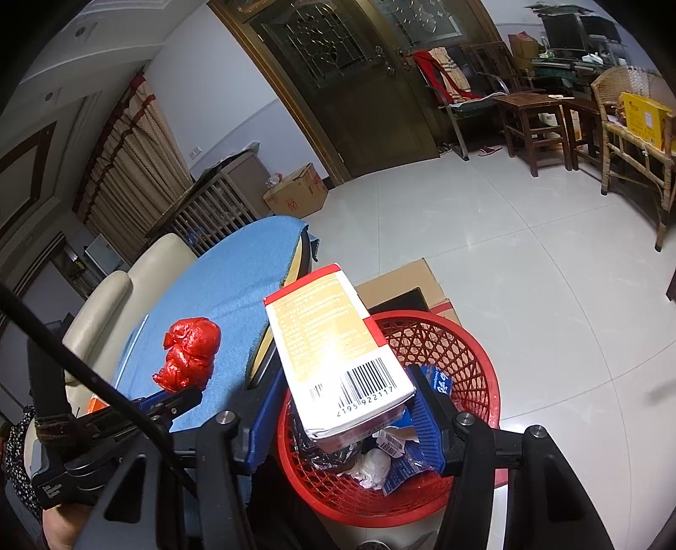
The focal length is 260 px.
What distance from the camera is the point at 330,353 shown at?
107 millimetres

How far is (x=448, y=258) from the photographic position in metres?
1.127

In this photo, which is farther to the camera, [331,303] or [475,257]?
[475,257]

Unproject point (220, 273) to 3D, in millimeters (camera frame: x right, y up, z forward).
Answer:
(-305, 57, 599)

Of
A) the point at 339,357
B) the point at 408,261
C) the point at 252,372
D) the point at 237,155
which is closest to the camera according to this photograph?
the point at 339,357

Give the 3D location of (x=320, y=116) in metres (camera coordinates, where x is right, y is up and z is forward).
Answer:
(-0.215, 1.723, 2.044)

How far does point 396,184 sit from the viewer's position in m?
1.937

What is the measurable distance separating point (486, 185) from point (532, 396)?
1.307 metres

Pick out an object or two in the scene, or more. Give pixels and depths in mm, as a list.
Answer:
- basket (465, 360): 251 mm

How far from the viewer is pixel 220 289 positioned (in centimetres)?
52.8

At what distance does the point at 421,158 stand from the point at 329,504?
8.123ft

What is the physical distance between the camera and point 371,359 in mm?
103

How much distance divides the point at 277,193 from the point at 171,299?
5.680ft

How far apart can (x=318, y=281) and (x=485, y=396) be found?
0.185 meters

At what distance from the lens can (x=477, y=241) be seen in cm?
109.8

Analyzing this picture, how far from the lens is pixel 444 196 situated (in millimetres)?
1485

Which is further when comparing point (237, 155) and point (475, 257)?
point (237, 155)

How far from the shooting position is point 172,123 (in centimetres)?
196.6
